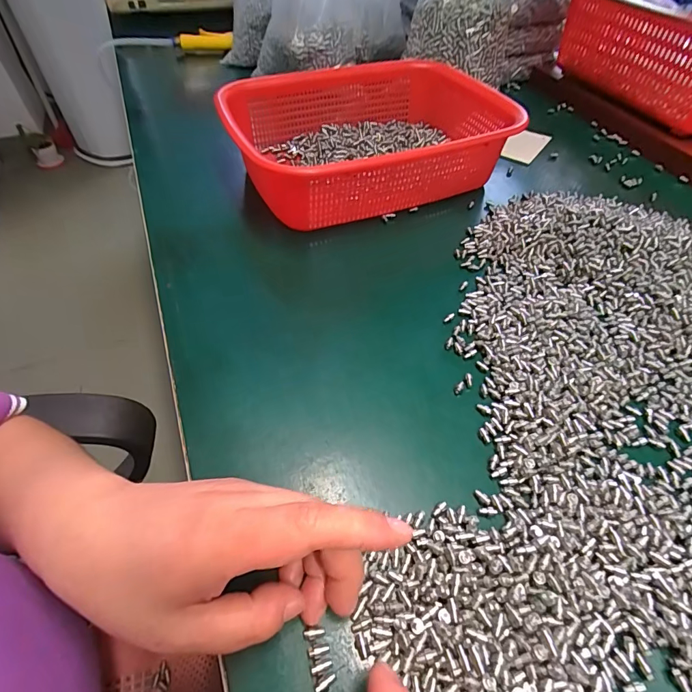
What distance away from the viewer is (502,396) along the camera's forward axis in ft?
0.902

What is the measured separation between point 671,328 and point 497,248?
149 millimetres

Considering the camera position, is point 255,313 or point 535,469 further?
point 255,313

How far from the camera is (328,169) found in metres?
0.326

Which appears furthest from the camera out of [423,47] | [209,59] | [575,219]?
[209,59]

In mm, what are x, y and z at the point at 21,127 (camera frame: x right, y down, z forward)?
(-1715, -1156, 2140)

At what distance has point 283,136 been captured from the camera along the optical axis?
1.609 ft

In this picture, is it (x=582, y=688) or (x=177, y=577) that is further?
(x=582, y=688)

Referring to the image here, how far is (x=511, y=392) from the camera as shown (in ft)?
0.901

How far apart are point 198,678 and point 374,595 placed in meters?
0.244

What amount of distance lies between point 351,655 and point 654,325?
1.027ft

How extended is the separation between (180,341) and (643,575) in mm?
321

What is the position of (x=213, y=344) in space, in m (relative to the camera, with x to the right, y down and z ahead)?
(-0.100, -0.001, 0.307)

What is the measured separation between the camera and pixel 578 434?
255 millimetres

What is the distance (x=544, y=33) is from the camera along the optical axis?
606mm

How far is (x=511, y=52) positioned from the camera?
2.000 ft

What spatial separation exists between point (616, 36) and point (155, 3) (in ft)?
2.782

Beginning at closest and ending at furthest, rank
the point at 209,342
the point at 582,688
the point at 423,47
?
the point at 582,688 < the point at 209,342 < the point at 423,47

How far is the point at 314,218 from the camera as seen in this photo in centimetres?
37.7

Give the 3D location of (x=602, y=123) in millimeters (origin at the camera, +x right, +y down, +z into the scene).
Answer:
(348, -303, 551)

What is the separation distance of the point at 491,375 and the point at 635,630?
152 millimetres

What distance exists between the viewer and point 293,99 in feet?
1.517

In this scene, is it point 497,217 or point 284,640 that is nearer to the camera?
point 284,640
